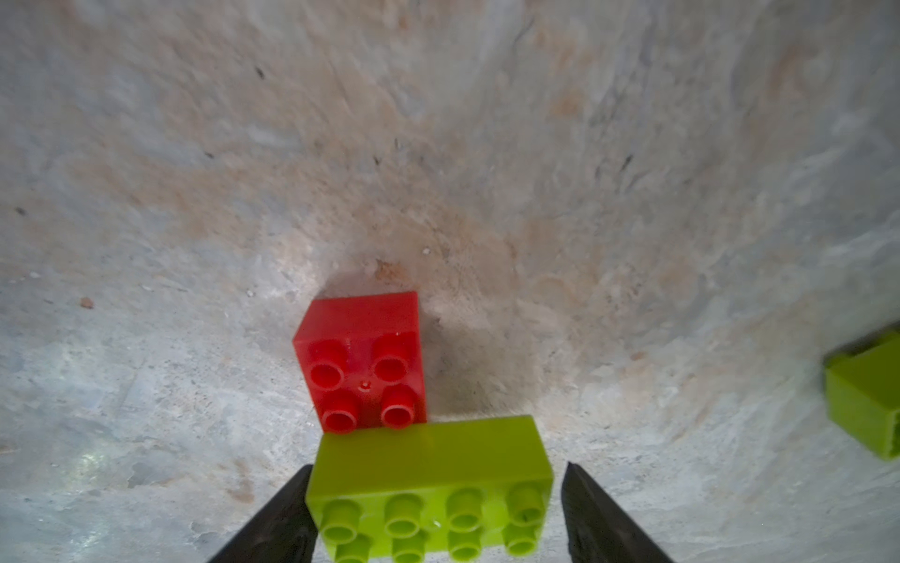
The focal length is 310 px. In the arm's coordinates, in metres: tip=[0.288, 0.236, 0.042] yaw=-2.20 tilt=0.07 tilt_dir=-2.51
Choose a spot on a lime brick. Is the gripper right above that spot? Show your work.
Lime brick: at (417, 489)
Going straight down, the gripper lands at: (438, 478)
Gap right in the picture ~ -0.007 m
Gap up in the picture ~ 0.012 m (as if seen from straight overhead; perspective puts the point's pixel below the landing spot)
Picture right, in the arm's axes = (cos(yaw), sin(yaw)) = (cos(-2.20), sin(-2.20)) = (-0.589, -0.808)
Picture up, in the arm's axes = (-sin(yaw), cos(yaw)) = (0.808, -0.589)
Move = gap right * picture right + gap up * picture up = -0.007 * (-0.589, -0.808) + 0.012 * (0.808, -0.589) = (0.014, -0.001) m
New position = tip + move = (0.288, 0.236) + (0.014, -0.001) = (0.302, 0.235) m
Distance to move = sqrt(0.014**2 + (-0.001)**2) = 0.014 m
Lined up (within 0.02 m)? 0.014 < 0.02, so yes
